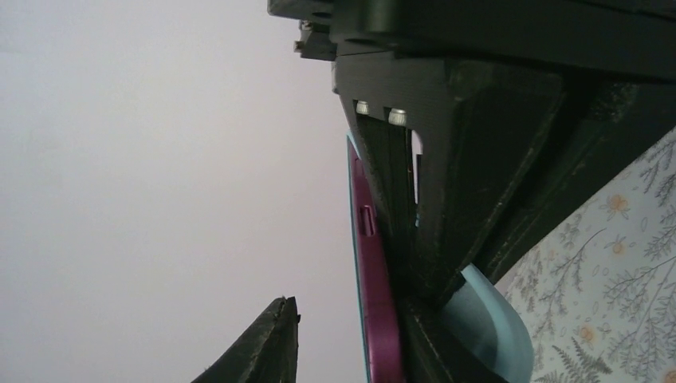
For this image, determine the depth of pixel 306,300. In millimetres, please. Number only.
483
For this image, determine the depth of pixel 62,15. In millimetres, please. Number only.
420
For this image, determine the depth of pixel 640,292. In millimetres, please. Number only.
252
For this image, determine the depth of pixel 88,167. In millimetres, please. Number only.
465
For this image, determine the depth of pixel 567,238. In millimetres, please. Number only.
350
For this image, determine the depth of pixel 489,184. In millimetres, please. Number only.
66
